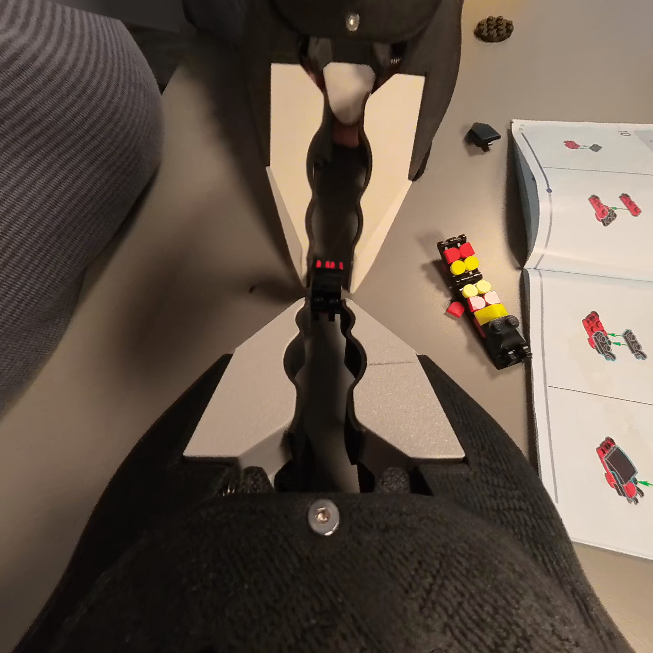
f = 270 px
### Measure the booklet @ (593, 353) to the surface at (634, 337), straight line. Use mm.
23 mm

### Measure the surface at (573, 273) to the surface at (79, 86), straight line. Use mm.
291 mm

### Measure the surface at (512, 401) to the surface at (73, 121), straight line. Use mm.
271 mm

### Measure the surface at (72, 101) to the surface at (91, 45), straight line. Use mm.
39 mm

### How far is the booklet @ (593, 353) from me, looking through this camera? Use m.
0.143 m

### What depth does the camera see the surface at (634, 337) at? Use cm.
14.4 cm

